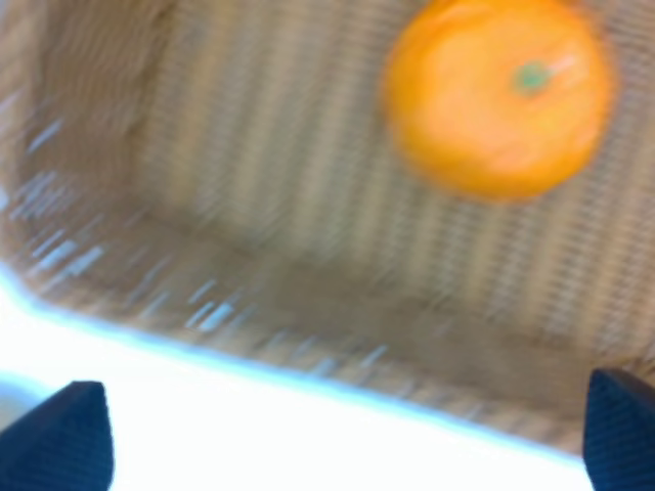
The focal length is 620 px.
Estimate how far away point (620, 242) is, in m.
0.272
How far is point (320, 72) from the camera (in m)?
0.251
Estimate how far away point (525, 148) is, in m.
0.212
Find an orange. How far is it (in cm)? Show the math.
Position in the image: (495, 97)
Endpoints: (384, 100), (611, 100)
Apparent size = 611 - 384 = 227 px
Physical size ≈ 8.0 cm
Depth = focal length * physical size / apparent size = 620 * 8.0 / 227 = 21.9 cm
